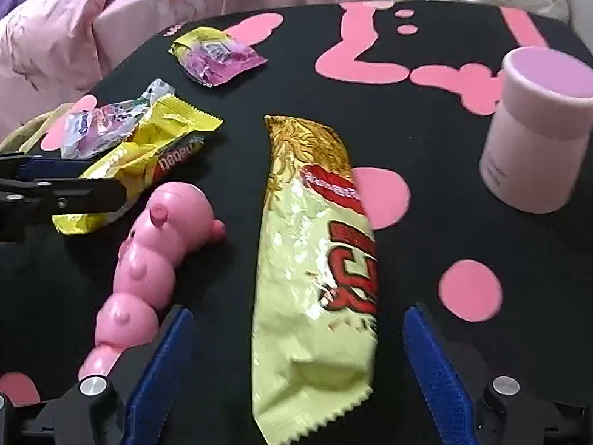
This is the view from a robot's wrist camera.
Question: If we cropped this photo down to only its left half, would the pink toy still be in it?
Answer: Yes

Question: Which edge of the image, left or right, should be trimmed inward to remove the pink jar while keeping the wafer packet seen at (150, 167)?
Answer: Right

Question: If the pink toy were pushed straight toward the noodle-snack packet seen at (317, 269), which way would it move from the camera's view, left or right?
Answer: Right

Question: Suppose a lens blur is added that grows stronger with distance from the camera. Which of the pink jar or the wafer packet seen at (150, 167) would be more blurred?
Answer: The wafer packet

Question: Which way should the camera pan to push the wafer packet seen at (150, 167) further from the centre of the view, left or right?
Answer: Right

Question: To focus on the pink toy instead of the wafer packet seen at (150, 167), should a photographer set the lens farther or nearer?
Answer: Nearer

